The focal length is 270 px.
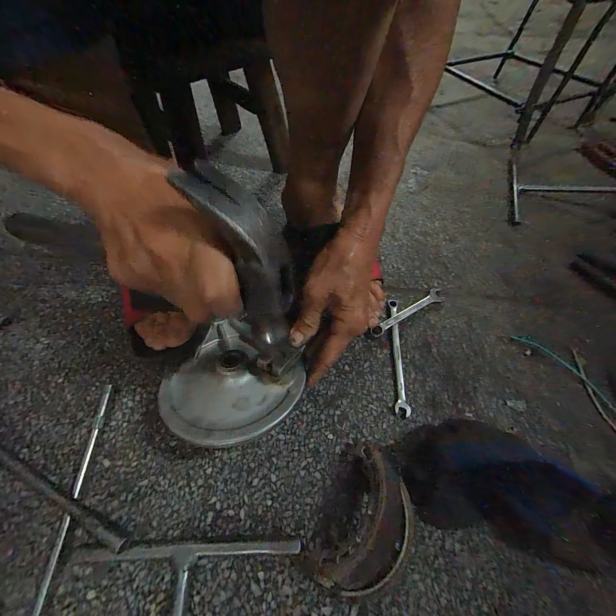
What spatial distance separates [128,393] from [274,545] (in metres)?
0.21

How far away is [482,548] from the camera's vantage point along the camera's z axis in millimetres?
225

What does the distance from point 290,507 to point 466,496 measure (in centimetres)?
15.9

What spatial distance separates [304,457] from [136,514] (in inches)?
6.07

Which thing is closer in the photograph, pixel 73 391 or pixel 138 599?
pixel 138 599

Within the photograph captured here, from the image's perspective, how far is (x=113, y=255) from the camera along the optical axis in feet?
0.52

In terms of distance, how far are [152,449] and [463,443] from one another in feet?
0.99

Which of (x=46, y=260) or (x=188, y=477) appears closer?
(x=188, y=477)

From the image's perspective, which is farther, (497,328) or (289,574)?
(497,328)

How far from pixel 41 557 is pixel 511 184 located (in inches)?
30.36

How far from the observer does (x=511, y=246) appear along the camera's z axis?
0.39 meters

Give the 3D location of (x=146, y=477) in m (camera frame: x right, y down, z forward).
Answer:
(-0.150, 0.157, 0.250)

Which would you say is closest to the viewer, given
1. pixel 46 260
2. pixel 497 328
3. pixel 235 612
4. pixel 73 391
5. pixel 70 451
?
pixel 235 612

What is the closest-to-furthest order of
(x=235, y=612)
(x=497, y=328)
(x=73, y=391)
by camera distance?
1. (x=235, y=612)
2. (x=73, y=391)
3. (x=497, y=328)

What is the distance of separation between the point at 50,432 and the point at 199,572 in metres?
0.20

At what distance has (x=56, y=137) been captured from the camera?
0.16 meters

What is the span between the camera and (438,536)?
230 millimetres

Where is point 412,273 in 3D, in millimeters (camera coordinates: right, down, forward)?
(144, -48, 371)

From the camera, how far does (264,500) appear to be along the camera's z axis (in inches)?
9.50

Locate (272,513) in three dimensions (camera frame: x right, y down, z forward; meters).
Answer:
(-0.031, 0.181, 0.237)

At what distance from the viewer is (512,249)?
1.241 feet

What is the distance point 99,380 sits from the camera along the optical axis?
29.4 cm

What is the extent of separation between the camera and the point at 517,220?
1.424ft
